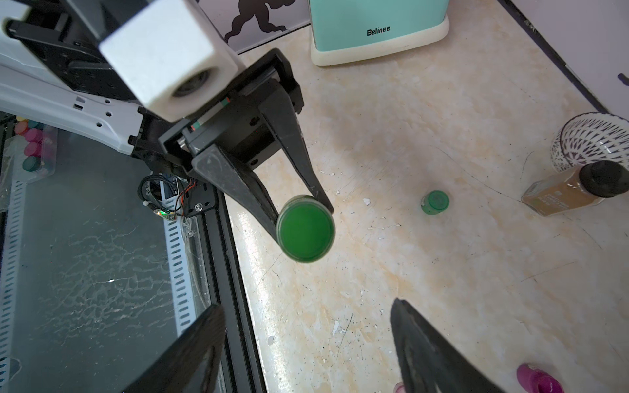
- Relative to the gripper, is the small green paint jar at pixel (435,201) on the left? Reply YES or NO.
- NO
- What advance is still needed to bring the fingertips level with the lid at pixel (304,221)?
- ~3.8cm
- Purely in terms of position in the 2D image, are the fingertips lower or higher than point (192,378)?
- higher
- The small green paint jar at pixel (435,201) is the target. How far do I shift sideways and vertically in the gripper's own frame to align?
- right 20.8cm, then down 8.8cm
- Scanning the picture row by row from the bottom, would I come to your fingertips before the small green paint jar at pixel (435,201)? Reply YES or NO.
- YES
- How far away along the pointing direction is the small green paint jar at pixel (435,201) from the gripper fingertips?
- ~25.1cm
